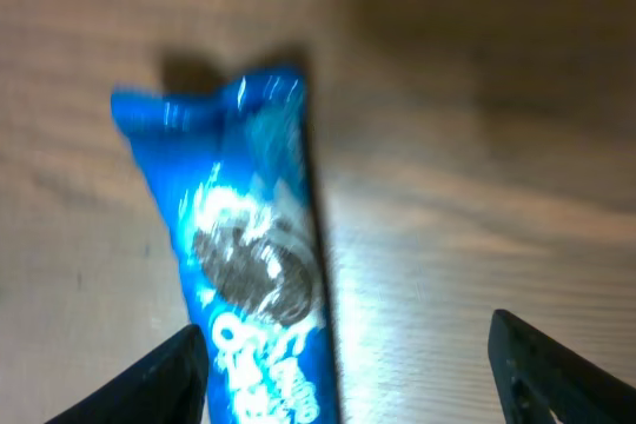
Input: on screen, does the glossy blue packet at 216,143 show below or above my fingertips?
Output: The glossy blue packet at 216,143 appears above the fingertips in the shot.
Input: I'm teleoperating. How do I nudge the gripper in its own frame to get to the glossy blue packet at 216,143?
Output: Go 38 millimetres left, 41 millimetres up and 45 millimetres forward.
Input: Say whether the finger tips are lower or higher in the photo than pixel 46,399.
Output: In the photo, the finger tips appear higher than pixel 46,399.
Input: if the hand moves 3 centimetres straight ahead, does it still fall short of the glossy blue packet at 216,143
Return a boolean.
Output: True
